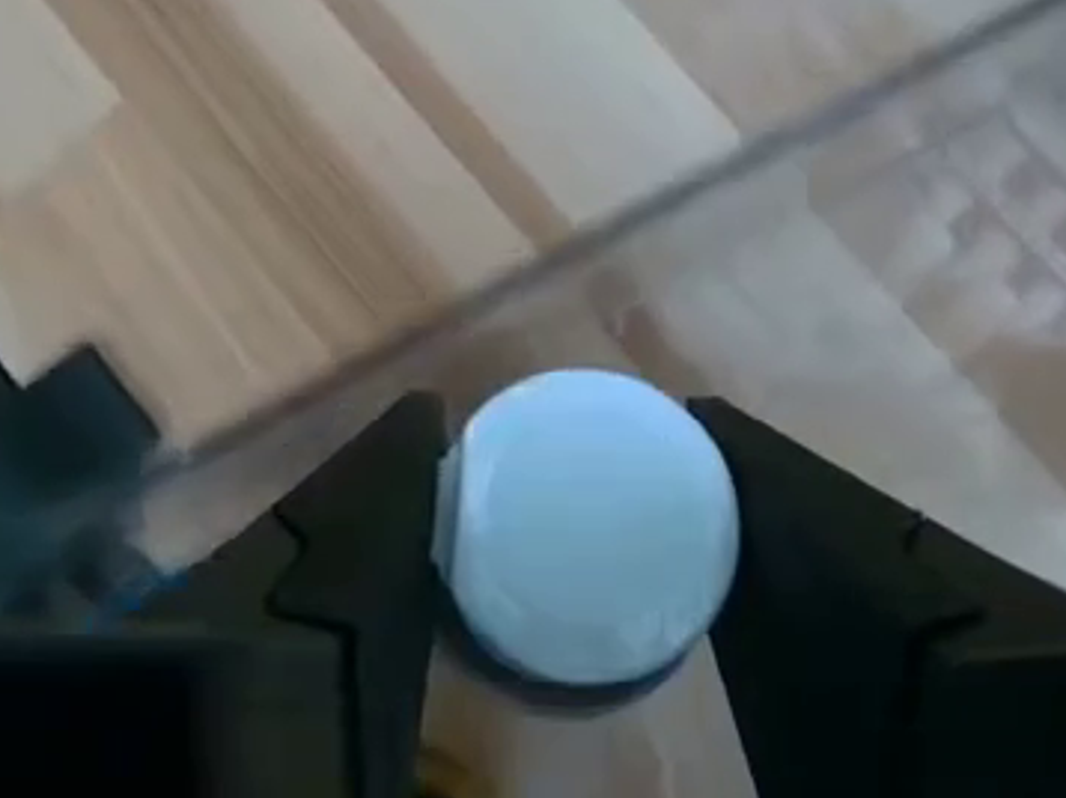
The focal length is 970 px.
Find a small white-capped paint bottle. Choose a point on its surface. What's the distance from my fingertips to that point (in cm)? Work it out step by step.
Where the fingertips would meet: pixel (566, 433), depth ≈ 10.9 cm
Small white-capped paint bottle: pixel (585, 531), depth ≈ 8.1 cm
Ahead = object depth - fingertip depth = 8.1 - 10.9 = -2.8 cm
Right of the fingertips ≈ -0.1 cm
Down from the fingertips ≈ 0.3 cm
Straight-line distance = √(ahead² + right² + down²) = √((-2.8)² + (-0.1)² + 0.3²) = 2.8 cm
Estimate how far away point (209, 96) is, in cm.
19.4
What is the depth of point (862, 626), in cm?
6.6
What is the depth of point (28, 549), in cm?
18.6
